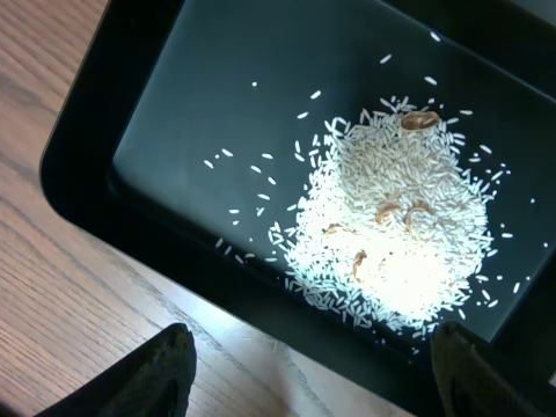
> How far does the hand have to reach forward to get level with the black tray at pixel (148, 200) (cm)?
13.2 centimeters
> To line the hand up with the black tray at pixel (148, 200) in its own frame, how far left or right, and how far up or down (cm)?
left 9.6 centimeters, down 2.2 centimeters
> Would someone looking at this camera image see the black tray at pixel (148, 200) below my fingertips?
no
